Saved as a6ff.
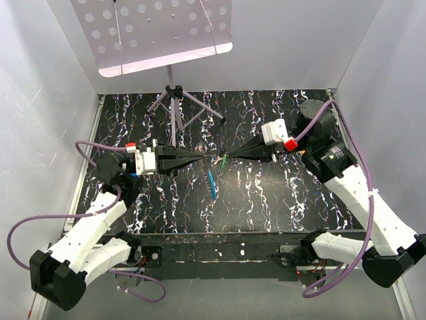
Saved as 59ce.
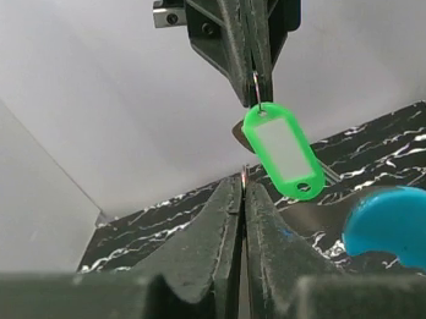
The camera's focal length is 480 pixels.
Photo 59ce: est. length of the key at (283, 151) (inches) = 1.8
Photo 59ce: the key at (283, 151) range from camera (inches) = 7.6
